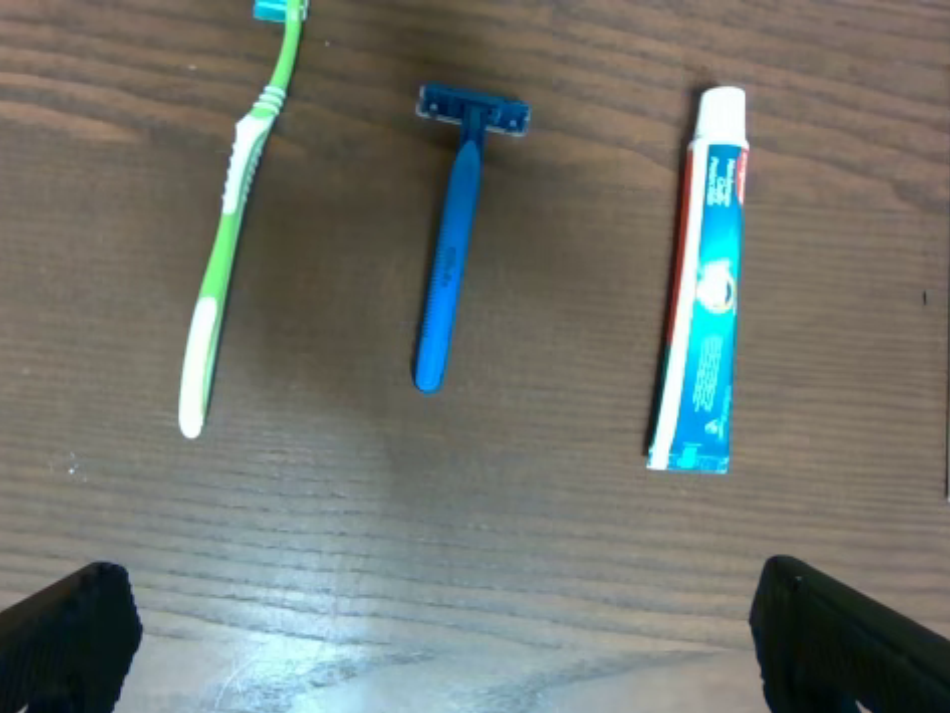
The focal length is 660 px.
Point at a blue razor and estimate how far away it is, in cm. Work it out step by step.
Pixel: (456, 107)
Edges: (415, 382), (477, 93)
Size in the image = √((477 - 415)² + (382 - 93)²) = 296 px
Real size ≈ 10.9 cm
Distance from the camera = focal length · real size / size in the image = 660 · 10.9 / 296 = 24.3 cm
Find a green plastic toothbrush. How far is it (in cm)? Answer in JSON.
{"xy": [248, 149], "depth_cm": 23.4}
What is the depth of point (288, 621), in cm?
23.7
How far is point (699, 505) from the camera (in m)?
0.253
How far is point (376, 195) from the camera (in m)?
0.248
